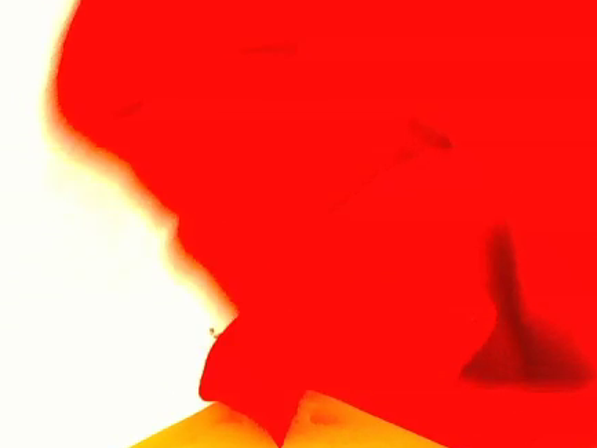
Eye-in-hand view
**Question:** From this vantage point, how far off is the point at 539,83?
Options: 0.684 meters | 0.333 meters | 0.162 meters
**Answer:** 0.162 meters

**Question:** From this vantage point, how far off is the point at 377,226?
Options: 0.435 meters | 0.164 meters | 0.267 meters | 0.100 meters
**Answer:** 0.164 meters

**Question:** From this vantage point, how far off is the point at 452,321?
Options: 0.091 meters | 0.174 meters
**Answer:** 0.174 meters

**Question:** From this vantage point, how far off is the point at 218,222?
Options: 0.233 meters | 0.151 meters
**Answer:** 0.151 meters

